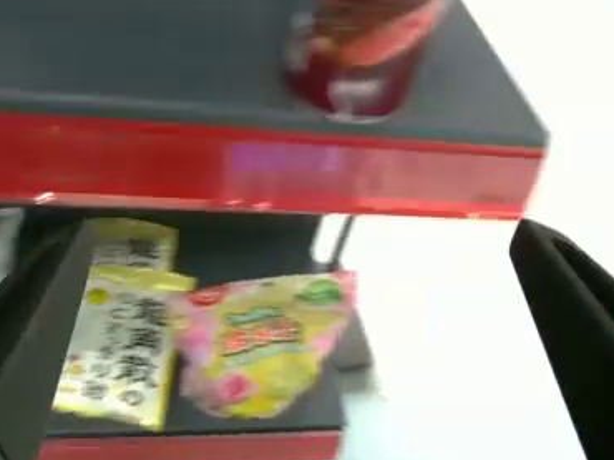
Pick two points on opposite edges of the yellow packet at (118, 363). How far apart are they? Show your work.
Real size ≈ 17.9 cm
Opposite edges: (107, 417), (139, 269)
Apparent size = √((139 - 107)² + (417 - 269)²) = 151 px
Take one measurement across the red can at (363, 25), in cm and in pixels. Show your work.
Real size ≈ 5.0 cm
Opposite edges: (315, 6), (421, 49)
Apparent size = √((421 - 315)² + (49 - 6)²) = 114 px
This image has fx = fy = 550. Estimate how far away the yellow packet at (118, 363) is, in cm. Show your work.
Distance from the camera = focal length · real size / apparent size = 550 · 17.9 / 151 = 65.2 cm
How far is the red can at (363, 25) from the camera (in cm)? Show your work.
Distance from the camera = focal length · real size / apparent size = 550 · 5.0 / 114 = 24.1 cm
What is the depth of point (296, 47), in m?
0.252
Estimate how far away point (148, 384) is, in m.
0.596
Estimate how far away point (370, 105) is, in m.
0.254
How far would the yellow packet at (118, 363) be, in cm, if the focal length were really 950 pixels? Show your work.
Distance from the camera = focal length · real size / apparent size = 950 · 17.9 / 151 = 112.6 cm
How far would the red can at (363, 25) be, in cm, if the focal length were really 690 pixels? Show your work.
Distance from the camera = focal length · real size / apparent size = 690 · 5.0 / 114 = 30.3 cm
